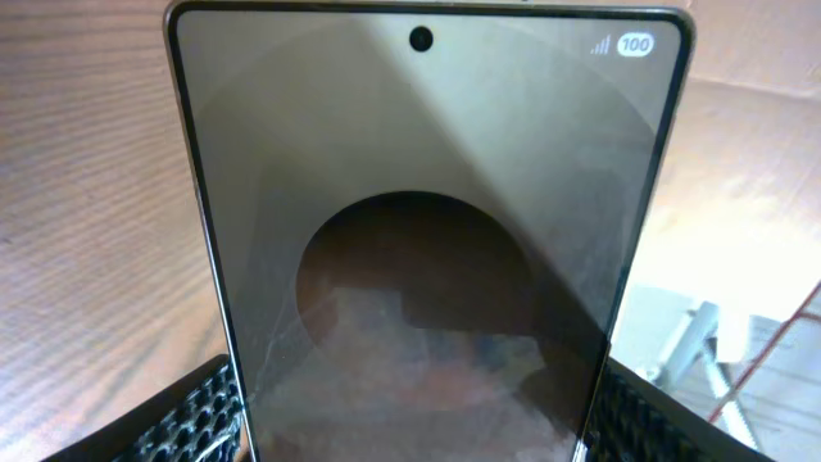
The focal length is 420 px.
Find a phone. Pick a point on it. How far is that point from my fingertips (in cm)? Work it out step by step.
Where the fingertips would meet: at (409, 379), depth ≈ 9.5 cm
Phone: at (426, 139), depth ≈ 6.7 cm
Forward = object depth - fingertip depth = 6.7 - 9.5 = -2.8 cm
Right of the fingertips ≈ 0.3 cm
Down from the fingertips ≈ -4.9 cm
Distance = sqrt(forward^2 + right^2 + down^2) = sqrt((-2.8)^2 + 0.3^2 + (-4.9)^2) = 5.7 cm
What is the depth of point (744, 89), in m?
0.705
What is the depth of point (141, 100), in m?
0.180
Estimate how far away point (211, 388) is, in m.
0.085
